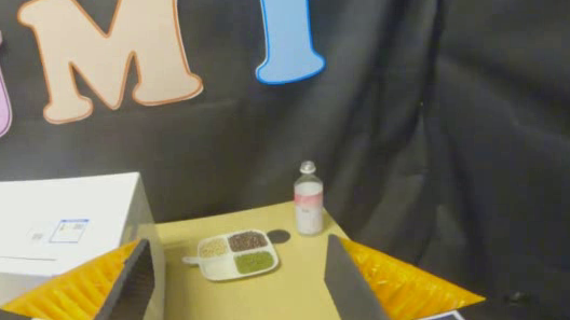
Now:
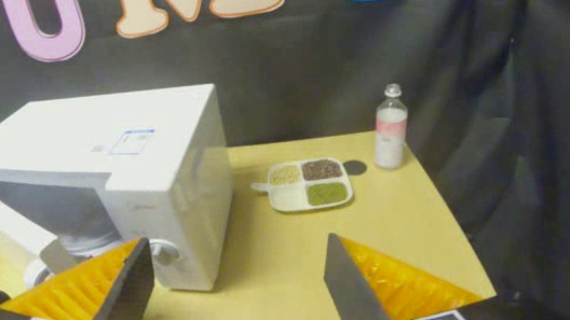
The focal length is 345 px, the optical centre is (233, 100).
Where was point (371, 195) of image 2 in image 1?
[296, 260]
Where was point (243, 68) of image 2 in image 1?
[165, 154]
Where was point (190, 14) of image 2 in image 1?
[114, 102]
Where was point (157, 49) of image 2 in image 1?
[81, 135]
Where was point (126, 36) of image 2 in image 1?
[52, 121]
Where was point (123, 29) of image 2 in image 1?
[49, 115]
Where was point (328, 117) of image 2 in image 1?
[249, 194]
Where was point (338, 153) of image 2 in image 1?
[261, 224]
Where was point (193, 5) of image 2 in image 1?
[117, 94]
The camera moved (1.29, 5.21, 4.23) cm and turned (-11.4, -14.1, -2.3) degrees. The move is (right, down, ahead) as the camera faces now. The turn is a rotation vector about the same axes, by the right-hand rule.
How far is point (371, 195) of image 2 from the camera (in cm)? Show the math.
In image 1: (296, 260)
Lens distortion: too large to triangulate
Depth by eye ≈ 57.8 cm
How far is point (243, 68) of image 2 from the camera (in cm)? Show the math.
In image 1: (165, 154)
Lens distortion: too large to triangulate
Depth by eye ≈ 74.1 cm
